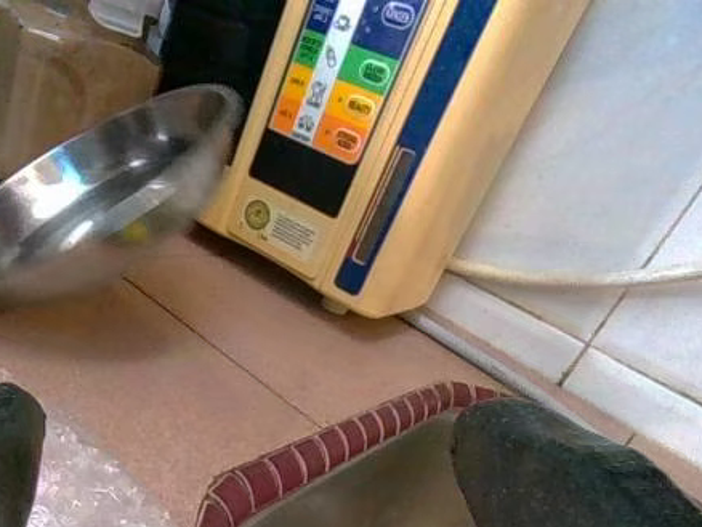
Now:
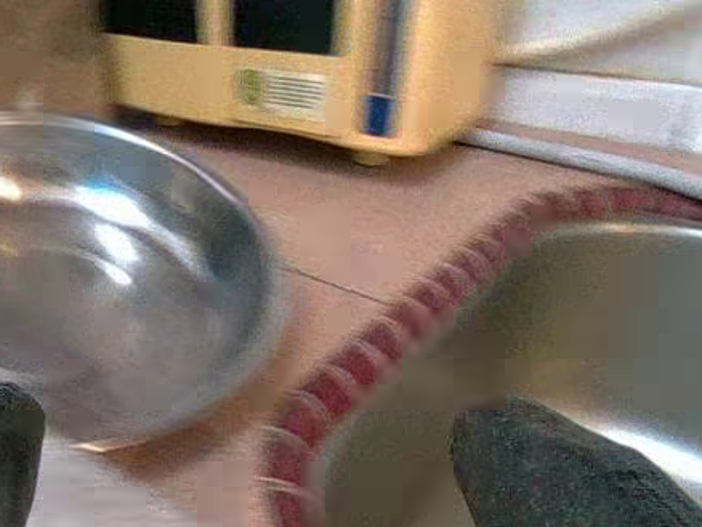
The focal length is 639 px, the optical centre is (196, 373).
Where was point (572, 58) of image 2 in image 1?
[504, 288]
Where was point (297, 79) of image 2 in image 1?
[295, 223]
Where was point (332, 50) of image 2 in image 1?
[329, 212]
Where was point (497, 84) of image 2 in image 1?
[444, 285]
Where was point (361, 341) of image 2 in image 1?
[293, 450]
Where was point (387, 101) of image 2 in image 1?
[358, 266]
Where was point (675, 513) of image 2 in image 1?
on the gripper
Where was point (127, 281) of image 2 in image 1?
moved
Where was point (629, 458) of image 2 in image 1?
on the gripper
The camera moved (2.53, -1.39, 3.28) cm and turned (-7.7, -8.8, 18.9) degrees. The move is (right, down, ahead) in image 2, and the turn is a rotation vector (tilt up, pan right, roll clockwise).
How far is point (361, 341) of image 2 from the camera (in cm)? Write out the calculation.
Same point in image 1: (293, 450)
Lens distortion: small
Without the rotation = (293, 450) rotated by (7.7, 8.8, -18.9) degrees = (401, 313)
Disparity in x = 401 - 361 = 40 px
Pixels from centre = 401 - 196 = 205 px
Depth = (focal length · move right - pixels from centre · move ahead) / disparity = (639 · 2.53 - 205 · 3.28) / 40 = (1616.67 - 672.4) / 40 = 944.27 / 40 = 23.6 cm
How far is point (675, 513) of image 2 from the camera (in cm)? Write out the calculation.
Same point in image 1: it moves with the camera, so can't triangulate
Depth ≈ 6.4 cm
